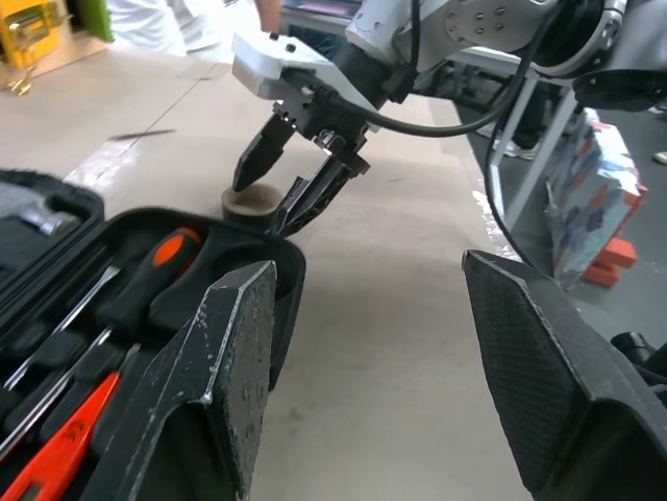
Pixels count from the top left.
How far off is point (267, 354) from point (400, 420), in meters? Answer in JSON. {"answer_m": 0.155}
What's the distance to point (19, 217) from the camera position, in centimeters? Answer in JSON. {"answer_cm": 26.9}
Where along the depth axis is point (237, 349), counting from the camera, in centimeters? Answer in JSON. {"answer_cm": 6.6}
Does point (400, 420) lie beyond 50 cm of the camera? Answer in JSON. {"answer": false}
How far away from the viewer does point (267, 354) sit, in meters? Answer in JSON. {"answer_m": 0.092}
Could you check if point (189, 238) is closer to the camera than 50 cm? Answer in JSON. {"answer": true}
